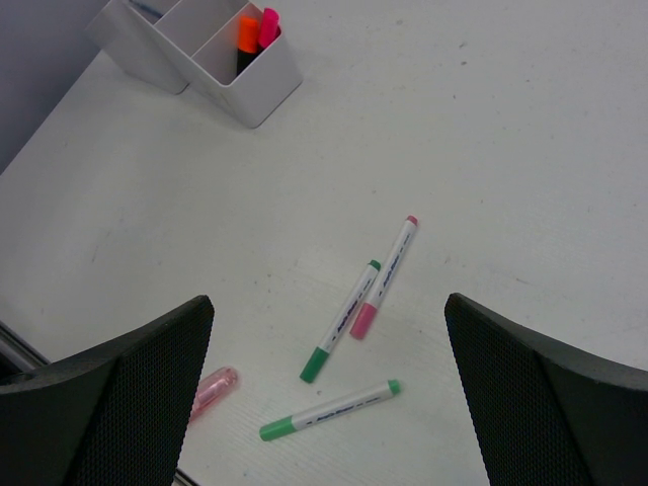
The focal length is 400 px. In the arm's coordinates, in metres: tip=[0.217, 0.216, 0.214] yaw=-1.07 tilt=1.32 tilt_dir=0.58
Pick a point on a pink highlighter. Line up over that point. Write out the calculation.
Pink highlighter: pixel (219, 384)
Spot straight below the gripper: (401, 371)
Gap right in the picture ≈ -0.161 m
Gap up in the picture ≈ -0.007 m
Picture right, in the arm's axes = (cos(yaw), sin(yaw)) = (cos(-1.07), sin(-1.07)) = (0.480, -0.877)
Picture up, in the arm's axes = (-sin(yaw), cos(yaw)) = (0.877, 0.480)
Move = gap right × picture right + gap up × picture up = -0.161 × (0.480, -0.877) + (-0.007) × (0.877, 0.480) = (-0.083, 0.138) m
New position = tip + move = (0.217, 0.216) + (-0.083, 0.138) = (0.134, 0.354) m
Length of the move = √((-0.083)² + 0.138²) = 0.161 m
Lined up already (within 0.02 m)? 0.161 ≥ 0.02, so no
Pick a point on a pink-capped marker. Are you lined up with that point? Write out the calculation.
Pink-capped marker: pixel (370, 308)
Spot straight below the gripper: (401, 371)
Gap right in the picture ≈ -0.022 m
Gap up in the picture ≈ 0.053 m
Picture right, in the arm's axes = (cos(yaw), sin(yaw)) = (cos(-1.07), sin(-1.07)) = (0.480, -0.877)
Picture up, in the arm's axes = (-sin(yaw), cos(yaw)) = (0.877, 0.480)
Move = gap right × picture right + gap up × picture up = -0.022 × (0.480, -0.877) + 0.053 × (0.877, 0.480) = (0.036, 0.045) m
New position = tip + move = (0.217, 0.216) + (0.036, 0.045) = (0.253, 0.261) m
Length of the move = √(0.036² + 0.045²) = 0.058 m
Lined up (within 0.02 m)? 0.058 ≥ 0.02, so no
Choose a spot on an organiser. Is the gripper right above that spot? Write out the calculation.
Organiser: pixel (174, 45)
Spot straight below the gripper: (401, 371)
Gap right in the picture ≈ -0.199 m
Gap up in the picture ≈ 0.323 m
Picture right, in the arm's axes = (cos(yaw), sin(yaw)) = (cos(-1.07), sin(-1.07)) = (0.480, -0.877)
Picture up, in the arm's axes = (-sin(yaw), cos(yaw)) = (0.877, 0.480)
Move = gap right × picture right + gap up × picture up = -0.199 × (0.480, -0.877) + 0.323 × (0.877, 0.480) = (0.188, 0.330) m
New position = tip + move = (0.217, 0.216) + (0.188, 0.330) = (0.405, 0.546) m
Length of the move = √(0.188² + 0.330²) = 0.380 m
Lined up (within 0.02 m)? 0.380 ≥ 0.02, so no
